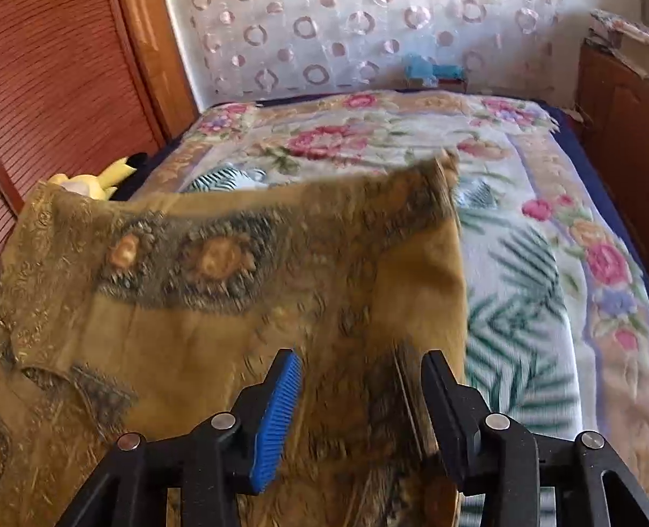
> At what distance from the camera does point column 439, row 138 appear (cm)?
The camera is separated from point column 439, row 138 by 85.3 cm.
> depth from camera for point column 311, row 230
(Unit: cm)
Relative to the camera, point column 311, row 230 sits at a depth of 19.4 cm.
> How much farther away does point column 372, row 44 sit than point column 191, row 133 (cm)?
The depth offset of point column 372, row 44 relative to point column 191, row 133 is 35.4 cm.
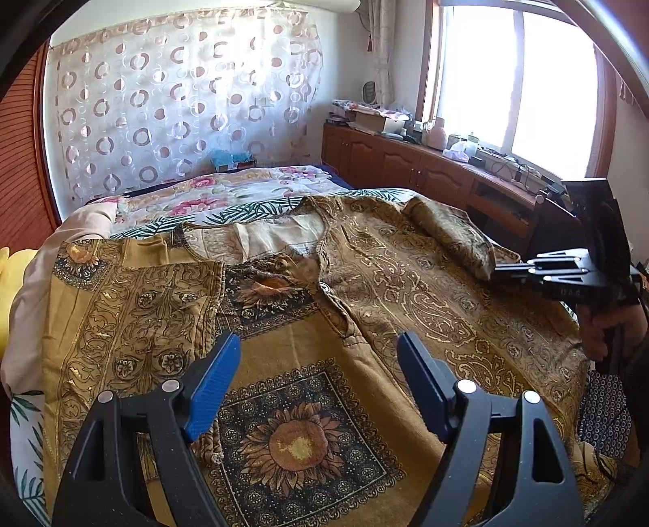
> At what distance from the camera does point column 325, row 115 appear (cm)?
The camera is separated from point column 325, row 115 by 194.5 cm.
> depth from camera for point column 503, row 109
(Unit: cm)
Relative to the camera, point column 503, row 109 sits at a depth of 104.8 cm.
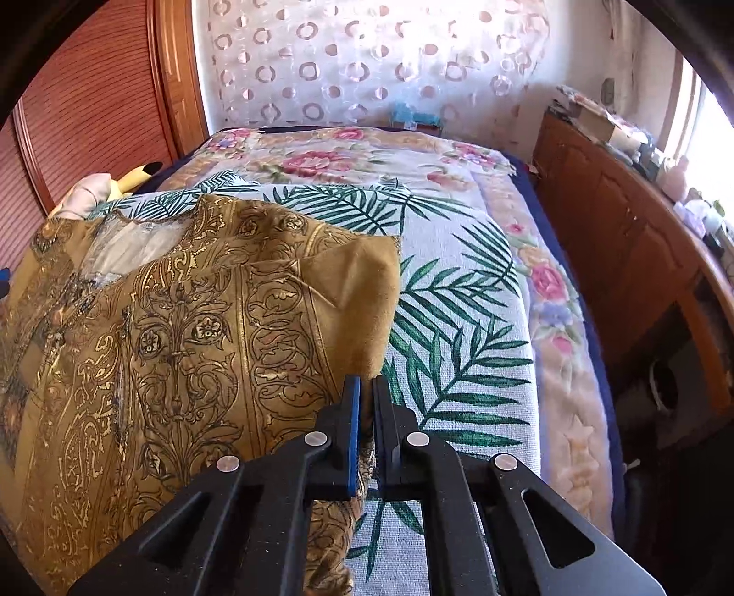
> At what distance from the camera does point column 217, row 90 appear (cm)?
The camera is separated from point column 217, row 90 by 137.7 cm.
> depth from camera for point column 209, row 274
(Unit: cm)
Relative to the camera, point column 209, row 274 sits at a depth of 16.6 cm.
